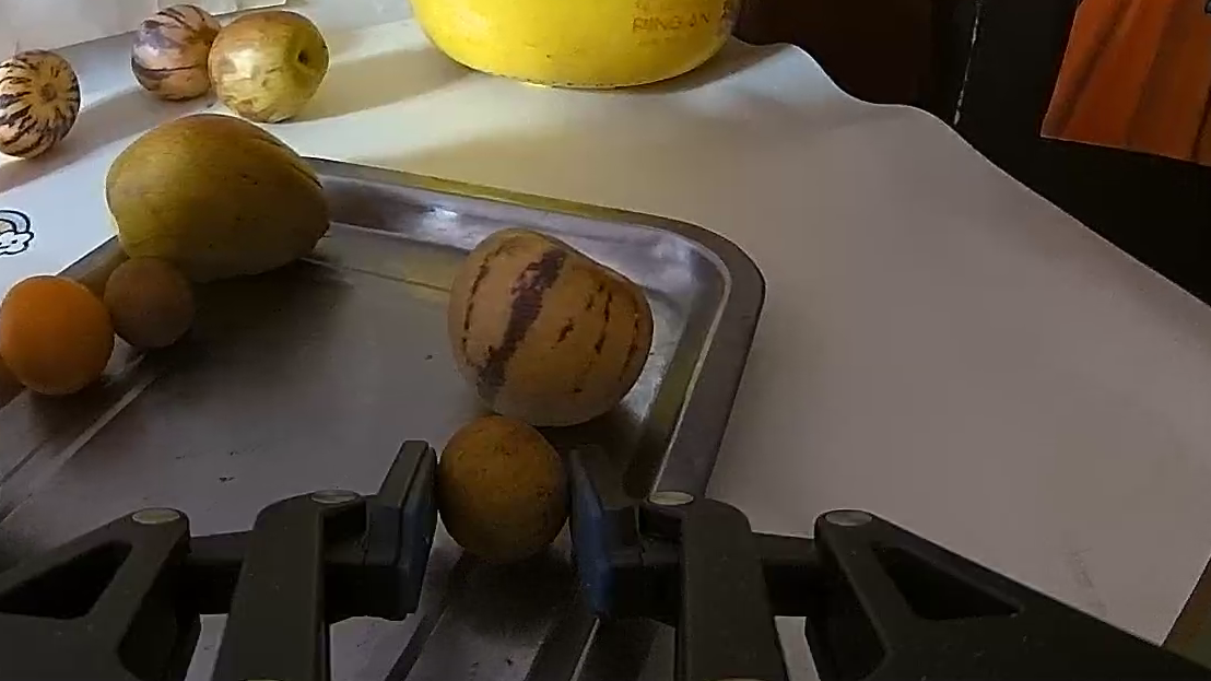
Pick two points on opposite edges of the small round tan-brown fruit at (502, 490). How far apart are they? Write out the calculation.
Real size ≈ 2.6 cm
Opposite edges: (502, 418), (502, 562)
Size in the image = 562 - 418 = 144 px
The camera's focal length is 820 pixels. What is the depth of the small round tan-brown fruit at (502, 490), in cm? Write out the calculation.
Distance = focal length · real size / size in the image = 820 · 2.6 / 144 = 14.8 cm
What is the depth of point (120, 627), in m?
0.063
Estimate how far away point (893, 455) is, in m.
0.193
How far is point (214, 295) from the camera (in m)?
0.250
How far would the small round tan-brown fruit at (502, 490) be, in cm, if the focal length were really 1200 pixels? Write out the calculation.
Distance = focal length · real size / size in the image = 1200 · 2.6 / 144 = 21.7 cm
